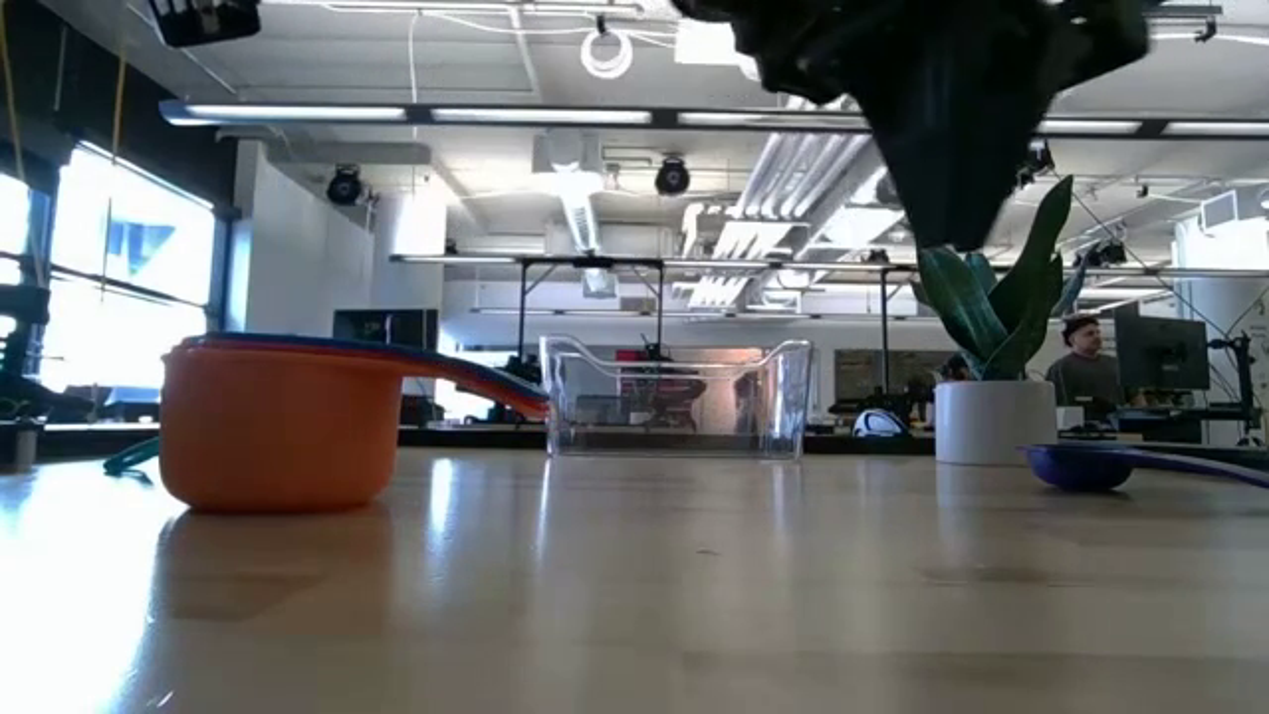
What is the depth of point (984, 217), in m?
0.23
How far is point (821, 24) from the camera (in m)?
0.26
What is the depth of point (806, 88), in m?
0.30
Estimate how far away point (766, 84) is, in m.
0.28
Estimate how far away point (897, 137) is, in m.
0.22
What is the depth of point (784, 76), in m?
0.29
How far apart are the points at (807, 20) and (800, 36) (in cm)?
0.8
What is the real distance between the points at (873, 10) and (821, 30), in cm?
6.9
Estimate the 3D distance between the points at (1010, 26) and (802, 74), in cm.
8.4
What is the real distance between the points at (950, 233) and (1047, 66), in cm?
6.4
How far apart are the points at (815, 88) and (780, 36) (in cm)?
4.2
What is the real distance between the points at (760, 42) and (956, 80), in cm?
10.0
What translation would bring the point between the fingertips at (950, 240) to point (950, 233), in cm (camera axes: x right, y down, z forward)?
-0.5, -0.1, -1.0
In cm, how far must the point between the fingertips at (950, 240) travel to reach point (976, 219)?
1.2
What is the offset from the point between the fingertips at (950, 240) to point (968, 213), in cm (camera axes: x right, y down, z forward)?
0.7, -1.0, 0.2
